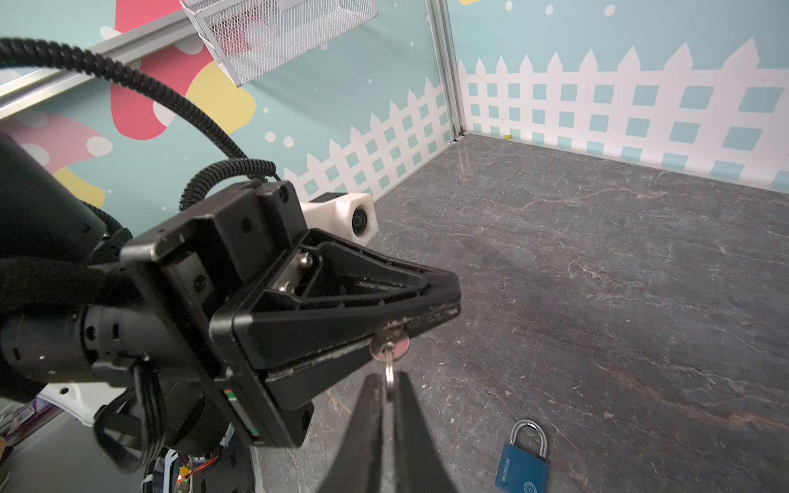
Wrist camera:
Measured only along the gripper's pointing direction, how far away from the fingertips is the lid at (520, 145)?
not in the image
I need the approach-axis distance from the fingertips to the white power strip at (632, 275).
not in this picture
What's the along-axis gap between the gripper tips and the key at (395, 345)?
0.6 inches
